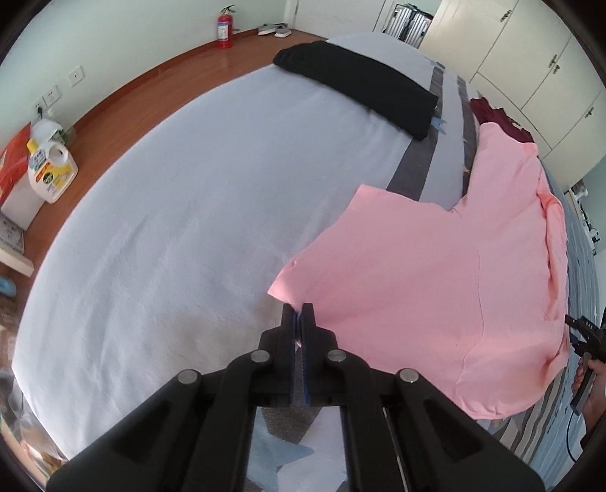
1. Find the depth of the point at column 159, row 357.
Roughly 13.6 cm.
2. Compare the depth of the point at column 450, row 156 and the point at column 194, row 95. Which is farther?
The point at column 194, row 95.
3. what is distance of the point at column 381, row 344 to the camera
Roughly 17.0 cm.
4. how far is it the point at column 159, row 357 to the point at column 450, row 156
Roughly 43.5 cm.
